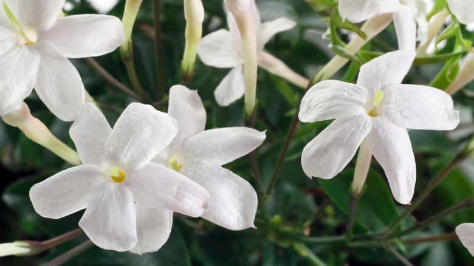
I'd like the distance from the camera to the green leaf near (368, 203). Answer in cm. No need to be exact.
14 cm.

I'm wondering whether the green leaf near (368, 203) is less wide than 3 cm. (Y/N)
Y.

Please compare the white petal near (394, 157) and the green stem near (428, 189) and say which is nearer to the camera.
The white petal.

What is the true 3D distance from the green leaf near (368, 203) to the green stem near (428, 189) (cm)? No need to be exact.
2 cm.

